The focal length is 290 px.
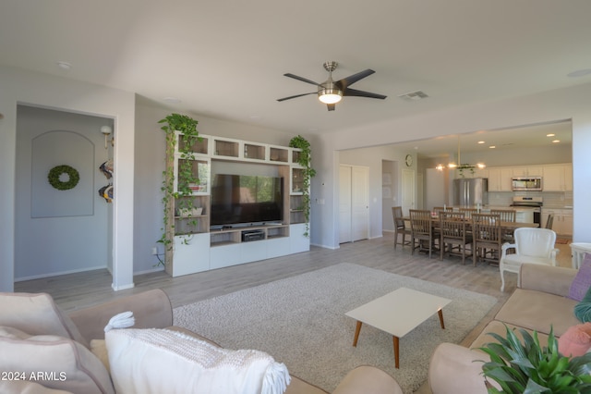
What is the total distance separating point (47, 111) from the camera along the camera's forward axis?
4352 mm

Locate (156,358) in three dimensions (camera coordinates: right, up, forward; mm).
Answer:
(-425, -492, 876)

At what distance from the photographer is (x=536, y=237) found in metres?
3.74

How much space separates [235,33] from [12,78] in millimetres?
2714

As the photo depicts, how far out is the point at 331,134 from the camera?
6.70m

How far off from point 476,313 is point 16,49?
17.7 feet

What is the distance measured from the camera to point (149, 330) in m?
1.02

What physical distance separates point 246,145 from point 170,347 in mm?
4947

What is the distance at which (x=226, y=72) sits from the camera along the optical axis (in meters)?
3.33

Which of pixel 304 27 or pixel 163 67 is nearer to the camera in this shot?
pixel 304 27

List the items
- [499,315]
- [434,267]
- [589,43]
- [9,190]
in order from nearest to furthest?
[499,315] < [589,43] < [9,190] < [434,267]

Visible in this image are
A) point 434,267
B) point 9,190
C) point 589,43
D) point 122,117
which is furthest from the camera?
point 434,267

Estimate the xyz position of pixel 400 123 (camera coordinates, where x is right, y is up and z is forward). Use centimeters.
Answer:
(196, 137, 536)

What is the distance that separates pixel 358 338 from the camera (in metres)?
2.59

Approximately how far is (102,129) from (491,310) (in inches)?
240

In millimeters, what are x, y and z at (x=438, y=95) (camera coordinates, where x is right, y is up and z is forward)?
(2020, 1431, 4059)

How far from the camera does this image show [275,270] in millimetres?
4852

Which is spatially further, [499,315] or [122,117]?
[122,117]

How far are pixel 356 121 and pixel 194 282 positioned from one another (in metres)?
4.06

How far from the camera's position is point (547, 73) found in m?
3.33

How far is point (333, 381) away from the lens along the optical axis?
2.00 meters

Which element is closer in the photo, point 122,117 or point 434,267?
point 122,117

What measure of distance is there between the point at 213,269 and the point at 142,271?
3.70ft
